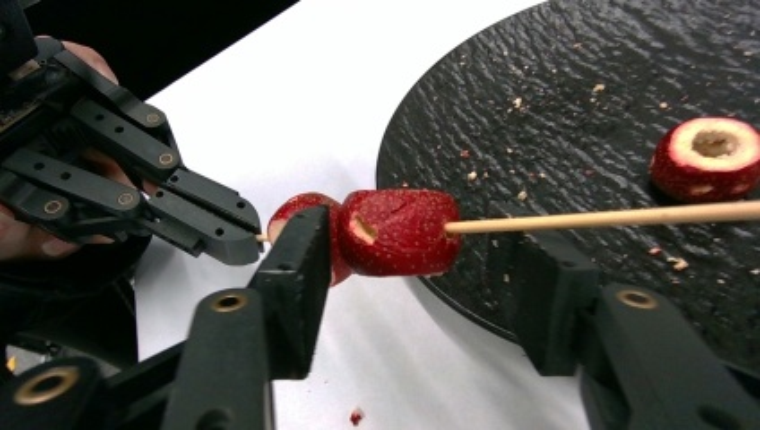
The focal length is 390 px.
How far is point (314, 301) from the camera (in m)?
0.08
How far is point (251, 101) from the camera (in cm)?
35.3
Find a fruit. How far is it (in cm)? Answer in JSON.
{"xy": [395, 239], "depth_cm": 9.3}
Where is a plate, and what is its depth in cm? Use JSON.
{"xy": [531, 120], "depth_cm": 19.4}
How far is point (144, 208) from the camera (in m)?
0.14
